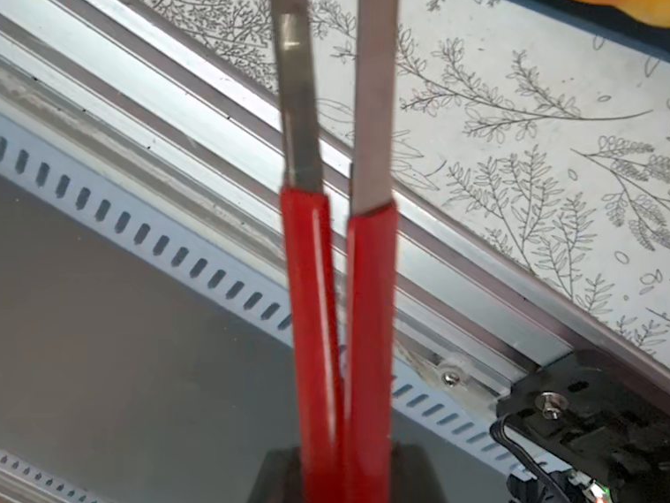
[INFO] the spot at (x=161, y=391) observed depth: 415 millimeters
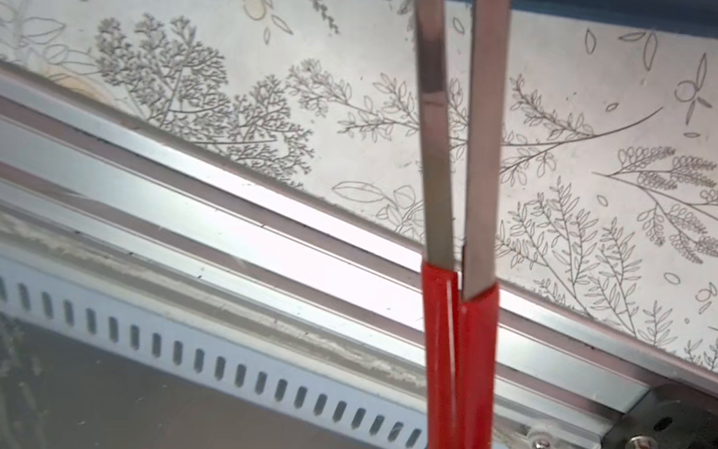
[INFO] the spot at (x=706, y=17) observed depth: 123 millimeters
